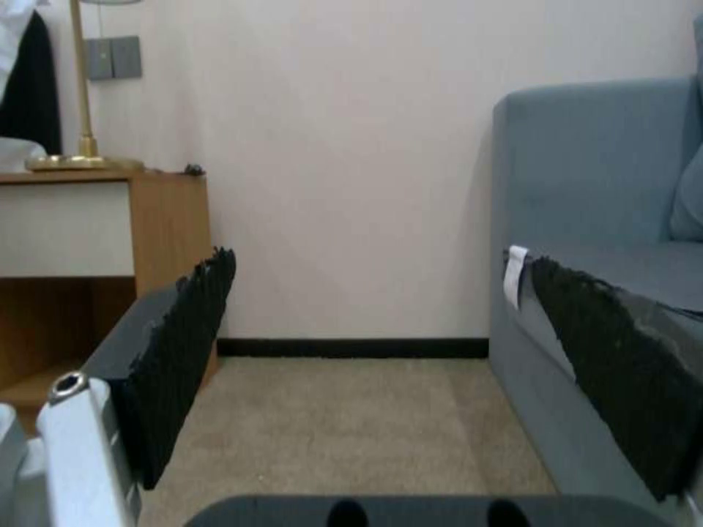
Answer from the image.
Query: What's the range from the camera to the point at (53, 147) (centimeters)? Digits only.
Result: 111.0
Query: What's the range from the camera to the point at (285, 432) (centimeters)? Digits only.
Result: 80.4
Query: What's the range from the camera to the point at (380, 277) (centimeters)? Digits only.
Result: 110.4
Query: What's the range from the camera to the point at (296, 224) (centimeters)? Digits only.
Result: 110.8
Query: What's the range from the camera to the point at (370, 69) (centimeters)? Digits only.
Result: 104.8
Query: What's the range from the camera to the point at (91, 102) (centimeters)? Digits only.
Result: 112.3
